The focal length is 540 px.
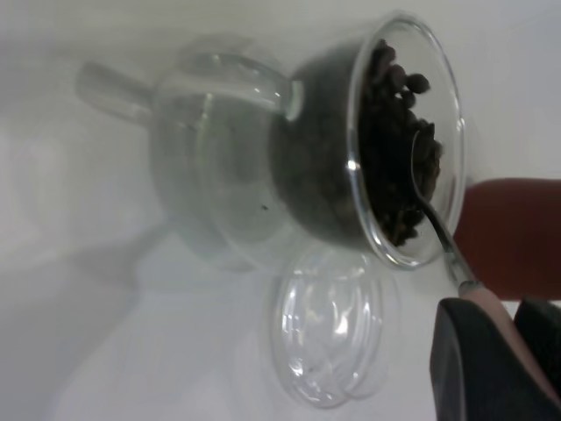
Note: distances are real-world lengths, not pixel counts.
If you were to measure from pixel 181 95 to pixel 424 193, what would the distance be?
0.350ft

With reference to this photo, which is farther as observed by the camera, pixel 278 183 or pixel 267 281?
pixel 267 281

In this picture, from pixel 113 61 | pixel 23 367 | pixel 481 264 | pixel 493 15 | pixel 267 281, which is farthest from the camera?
pixel 493 15

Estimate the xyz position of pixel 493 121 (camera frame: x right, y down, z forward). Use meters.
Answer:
(0.181, -0.084, 0.474)

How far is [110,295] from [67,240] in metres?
0.03

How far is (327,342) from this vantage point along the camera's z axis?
0.30 metres

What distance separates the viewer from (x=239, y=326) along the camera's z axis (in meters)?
0.25

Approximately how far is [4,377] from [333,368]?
0.18 meters

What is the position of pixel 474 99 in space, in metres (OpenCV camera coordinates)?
(0.154, -0.096, 0.442)

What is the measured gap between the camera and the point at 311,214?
0.20 metres

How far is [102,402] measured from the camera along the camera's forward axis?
19.5cm

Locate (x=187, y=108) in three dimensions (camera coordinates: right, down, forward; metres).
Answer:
(-0.042, -0.046, 0.226)

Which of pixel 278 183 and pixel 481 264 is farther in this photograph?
pixel 481 264

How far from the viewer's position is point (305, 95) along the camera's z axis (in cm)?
18.7

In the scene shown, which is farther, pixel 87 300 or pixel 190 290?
pixel 190 290

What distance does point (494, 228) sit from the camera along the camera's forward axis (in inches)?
14.36

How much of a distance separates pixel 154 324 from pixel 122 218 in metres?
0.04

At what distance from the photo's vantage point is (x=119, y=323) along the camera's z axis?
0.658 feet

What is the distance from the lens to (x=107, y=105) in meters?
0.20

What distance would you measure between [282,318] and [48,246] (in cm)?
12.7

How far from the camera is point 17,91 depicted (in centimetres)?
17.3

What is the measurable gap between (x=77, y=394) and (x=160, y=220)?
2.74 inches

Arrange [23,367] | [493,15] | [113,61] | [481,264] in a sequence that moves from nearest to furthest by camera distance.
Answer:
[23,367] < [113,61] < [481,264] < [493,15]
